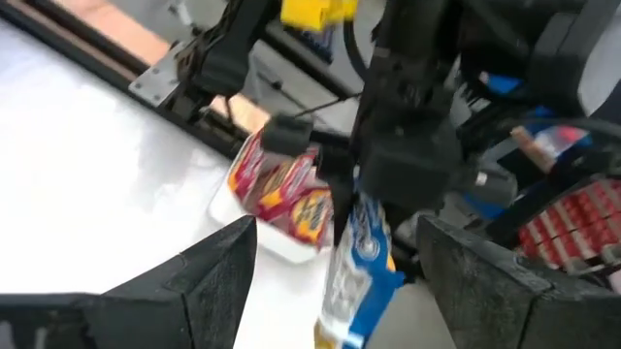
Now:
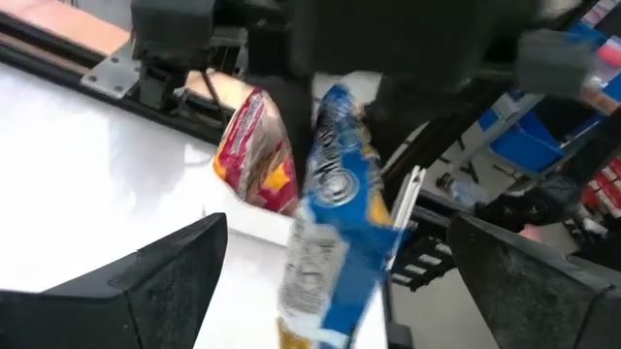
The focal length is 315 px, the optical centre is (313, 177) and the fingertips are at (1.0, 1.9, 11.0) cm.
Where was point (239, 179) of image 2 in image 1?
[245, 194]
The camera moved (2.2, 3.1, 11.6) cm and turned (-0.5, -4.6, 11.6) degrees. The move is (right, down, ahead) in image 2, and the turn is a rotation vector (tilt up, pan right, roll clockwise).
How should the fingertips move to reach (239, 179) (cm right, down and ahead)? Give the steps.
In image 1: (245, 194)
Lens distortion: small
Corrected for the turn = (245, 194) rotated by (0.5, 4.6, -11.6) degrees = (275, 202)
Parallax in x = 275 - 239 = 36 px
Pixels from centre = 275 - 313 = -38 px
Depth = (focal length * move right - pixels from centre * move ahead) / parallax = (315 * 2.2 - (-38) * 11.6) / 36 = (693 - (-440.8)) / 36 = 1133.8 / 36 = 31.5 cm
Right of the camera = (x - centre x) * depth / focal length = (239 - 313) * 31.5 / 315 = -7.4 cm
Down from the camera = (y - centre y) * depth / focal length = (179 - 177) * 31.5 / 315 = 0.2 cm
From the fingertips = (right, down, depth) - fingertips = (-7.4, 0.2, 31.5) - (1.0, 1.9, 11.0) = (-8.4, -1.7, 20.5) cm
Between the fingers? no
